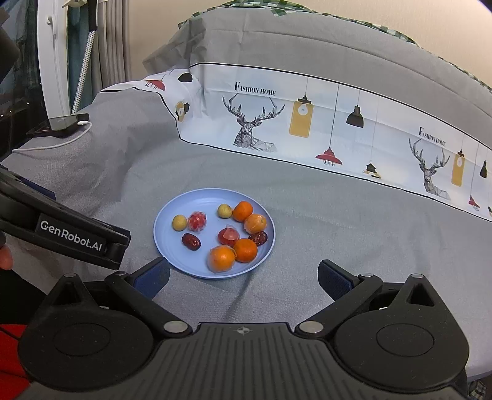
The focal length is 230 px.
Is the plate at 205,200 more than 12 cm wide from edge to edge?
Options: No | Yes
Yes
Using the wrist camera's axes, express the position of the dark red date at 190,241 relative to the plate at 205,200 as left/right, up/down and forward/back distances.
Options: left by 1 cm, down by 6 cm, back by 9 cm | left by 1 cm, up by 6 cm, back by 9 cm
left by 1 cm, down by 6 cm, back by 9 cm
